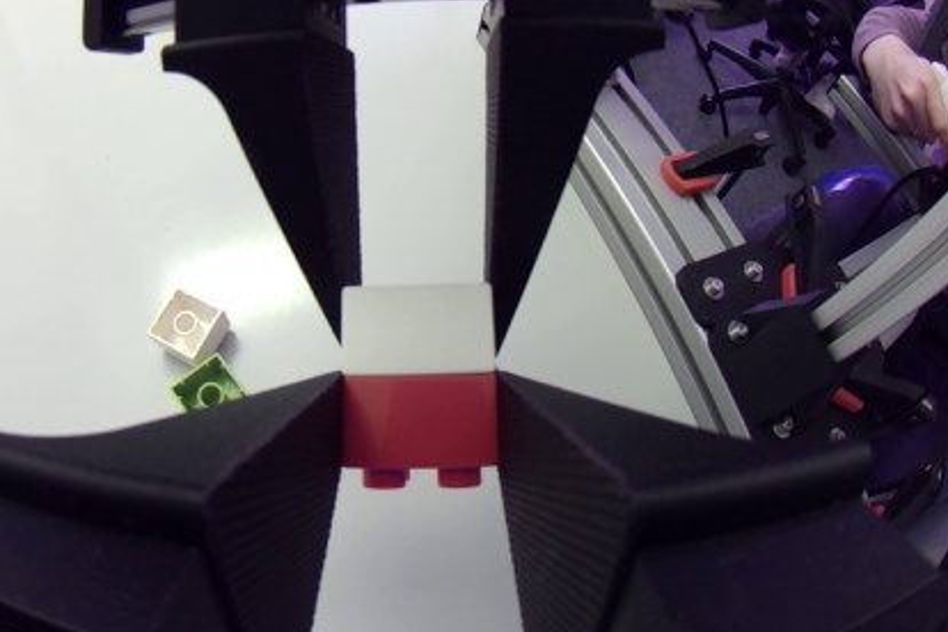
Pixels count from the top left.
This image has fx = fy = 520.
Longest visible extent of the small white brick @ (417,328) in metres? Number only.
0.032
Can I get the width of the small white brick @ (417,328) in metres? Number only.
0.018
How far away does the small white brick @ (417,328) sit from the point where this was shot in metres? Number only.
0.110
